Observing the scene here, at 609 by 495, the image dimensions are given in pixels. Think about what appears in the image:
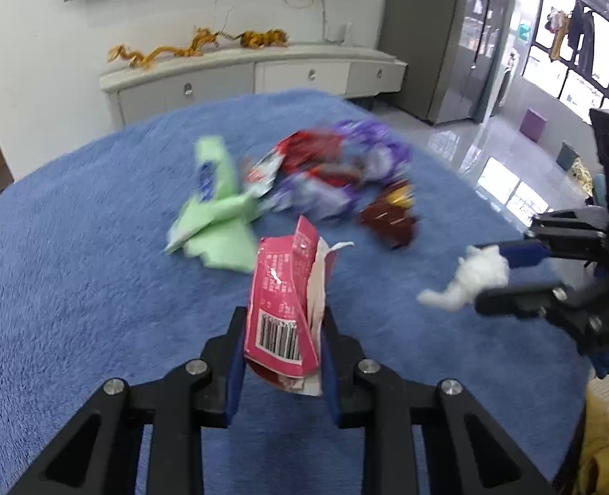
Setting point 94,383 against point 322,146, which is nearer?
point 94,383

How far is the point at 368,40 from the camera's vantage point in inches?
61.78

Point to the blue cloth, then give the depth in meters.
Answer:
[83, 252], 0.181 meters

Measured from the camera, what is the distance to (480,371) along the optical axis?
16.0 cm

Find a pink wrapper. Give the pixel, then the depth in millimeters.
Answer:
(285, 294), 115 millimeters

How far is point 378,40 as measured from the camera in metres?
1.605

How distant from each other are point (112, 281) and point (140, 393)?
14.5cm

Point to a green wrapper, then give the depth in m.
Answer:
(215, 207), 0.189 m

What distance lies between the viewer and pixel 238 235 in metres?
0.197

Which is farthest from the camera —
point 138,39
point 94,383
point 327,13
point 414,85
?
point 414,85

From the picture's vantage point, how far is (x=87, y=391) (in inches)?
4.62

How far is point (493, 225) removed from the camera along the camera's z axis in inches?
10.78

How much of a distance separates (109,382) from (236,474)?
97 millimetres

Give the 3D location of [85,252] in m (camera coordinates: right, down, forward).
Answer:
(-0.185, 0.006, 0.182)

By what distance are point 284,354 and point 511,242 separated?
157 millimetres

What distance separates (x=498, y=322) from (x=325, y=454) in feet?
0.574

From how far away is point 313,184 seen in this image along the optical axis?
0.219 meters

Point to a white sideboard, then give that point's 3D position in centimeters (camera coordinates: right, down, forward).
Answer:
(242, 76), at (-25.1, -72.5, 99.4)

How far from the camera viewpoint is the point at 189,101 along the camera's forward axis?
36.19 inches

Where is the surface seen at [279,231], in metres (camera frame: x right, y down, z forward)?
(-0.020, -0.013, 0.223)

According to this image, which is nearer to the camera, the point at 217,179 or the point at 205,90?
the point at 217,179
